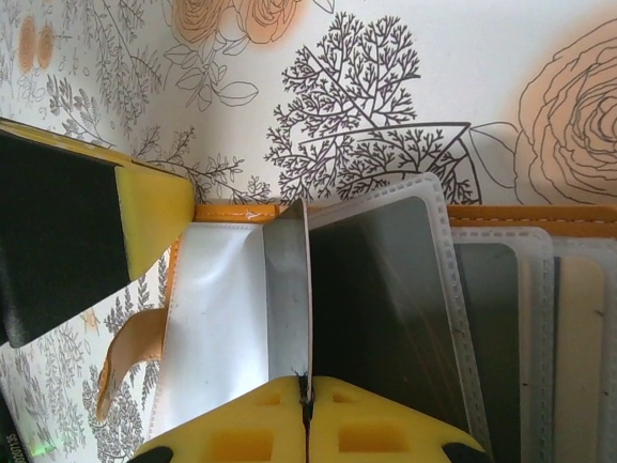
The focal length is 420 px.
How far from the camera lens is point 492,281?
83 millimetres

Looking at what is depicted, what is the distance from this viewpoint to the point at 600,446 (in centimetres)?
7.4

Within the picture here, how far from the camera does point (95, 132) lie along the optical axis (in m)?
0.220

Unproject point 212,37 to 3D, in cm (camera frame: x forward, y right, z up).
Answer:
(15.3, -3.5, 7.1)

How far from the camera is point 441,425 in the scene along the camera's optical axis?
0.223 ft

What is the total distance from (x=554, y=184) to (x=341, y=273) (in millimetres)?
51

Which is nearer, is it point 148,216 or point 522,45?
point 522,45

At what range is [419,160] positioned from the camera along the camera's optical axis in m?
0.100

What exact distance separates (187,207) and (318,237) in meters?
0.059

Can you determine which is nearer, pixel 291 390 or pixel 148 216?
pixel 291 390

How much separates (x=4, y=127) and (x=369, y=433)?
0.117 m

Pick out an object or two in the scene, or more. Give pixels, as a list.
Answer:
- thin credit card [304, 292]

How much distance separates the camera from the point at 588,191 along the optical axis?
0.078m

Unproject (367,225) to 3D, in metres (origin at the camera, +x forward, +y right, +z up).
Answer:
(0.102, 0.014, 0.002)

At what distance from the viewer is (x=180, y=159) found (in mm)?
167

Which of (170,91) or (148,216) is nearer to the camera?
(148,216)

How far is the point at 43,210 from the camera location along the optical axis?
0.349 feet

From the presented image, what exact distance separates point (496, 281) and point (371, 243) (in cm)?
2.9
